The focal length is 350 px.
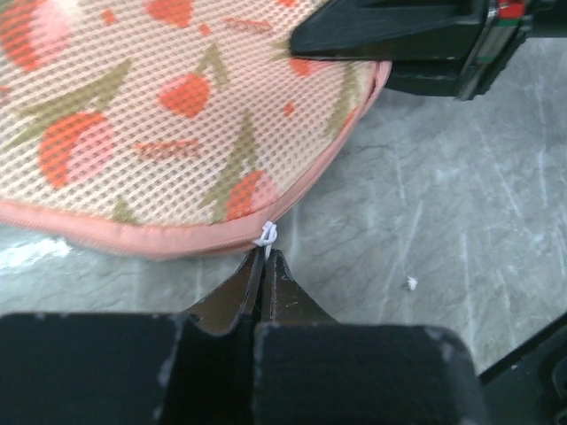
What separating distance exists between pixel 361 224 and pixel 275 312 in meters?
0.142

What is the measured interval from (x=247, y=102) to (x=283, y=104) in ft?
0.051

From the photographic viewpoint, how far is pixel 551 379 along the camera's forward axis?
238mm

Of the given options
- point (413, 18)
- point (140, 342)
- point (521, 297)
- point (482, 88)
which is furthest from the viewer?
point (521, 297)

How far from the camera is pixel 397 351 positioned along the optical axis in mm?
31

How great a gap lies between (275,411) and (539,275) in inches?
11.83

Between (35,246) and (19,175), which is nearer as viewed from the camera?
(19,175)

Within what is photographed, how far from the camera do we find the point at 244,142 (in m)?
0.134

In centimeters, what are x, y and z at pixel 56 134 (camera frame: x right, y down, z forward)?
(-7.5, -2.7, 11.4)

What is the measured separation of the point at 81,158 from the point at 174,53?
54 millimetres

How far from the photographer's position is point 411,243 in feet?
0.729

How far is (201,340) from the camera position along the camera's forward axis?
0.041 meters

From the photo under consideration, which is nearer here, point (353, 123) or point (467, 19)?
point (467, 19)

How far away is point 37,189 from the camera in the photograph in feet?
0.362

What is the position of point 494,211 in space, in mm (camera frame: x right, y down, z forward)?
(156, -3, 253)

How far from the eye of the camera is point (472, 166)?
0.830ft

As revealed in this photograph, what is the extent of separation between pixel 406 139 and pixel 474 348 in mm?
145

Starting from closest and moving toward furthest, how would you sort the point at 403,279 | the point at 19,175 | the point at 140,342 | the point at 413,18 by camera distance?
the point at 140,342, the point at 19,175, the point at 413,18, the point at 403,279

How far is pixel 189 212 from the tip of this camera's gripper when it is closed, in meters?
0.043

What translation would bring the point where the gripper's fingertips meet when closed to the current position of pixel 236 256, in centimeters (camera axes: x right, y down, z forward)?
(-1.8, 0.4, 3.3)

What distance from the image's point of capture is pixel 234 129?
0.439ft

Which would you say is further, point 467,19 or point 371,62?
point 371,62

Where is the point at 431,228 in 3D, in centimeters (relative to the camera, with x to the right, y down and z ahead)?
(10.0, 0.9, 23.0)

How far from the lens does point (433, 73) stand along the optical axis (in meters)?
0.164

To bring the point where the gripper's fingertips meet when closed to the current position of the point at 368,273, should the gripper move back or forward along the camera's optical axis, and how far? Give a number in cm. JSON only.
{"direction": "forward", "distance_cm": 5.9}

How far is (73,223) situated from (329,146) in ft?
0.334

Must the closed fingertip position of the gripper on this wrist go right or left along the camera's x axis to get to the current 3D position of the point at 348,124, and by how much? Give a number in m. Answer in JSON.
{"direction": "right", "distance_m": 0.037}
